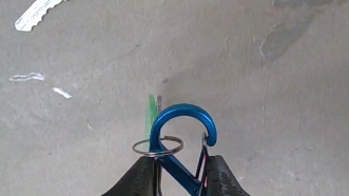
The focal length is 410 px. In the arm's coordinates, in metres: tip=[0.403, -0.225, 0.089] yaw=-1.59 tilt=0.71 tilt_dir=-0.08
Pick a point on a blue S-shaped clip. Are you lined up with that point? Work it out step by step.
Blue S-shaped clip: at (184, 130)
Going straight down, the gripper lands at: (181, 165)
Gap right in the image ~ 0.002 m
Gap up in the image ~ -0.002 m
Image right, in the arm's axes = (cos(yaw), sin(yaw)) = (cos(-1.59), sin(-1.59)) = (-0.019, -1.000)
Image up, in the arm's axes = (-sin(yaw), cos(yaw)) = (1.000, -0.019)
Move = gap right * image right + gap up * image up = 0.002 * (-0.019, -1.000) + (-0.002) * (1.000, -0.019) = (-0.002, -0.002) m
Goal = tip + move = (0.403, -0.225) + (-0.002, -0.002) = (0.401, -0.227) m
Distance to move = sqrt((-0.002)**2 + (-0.002)**2) = 0.003 m
Lined up (within 0.02 m)? 0.003 < 0.02, so yes
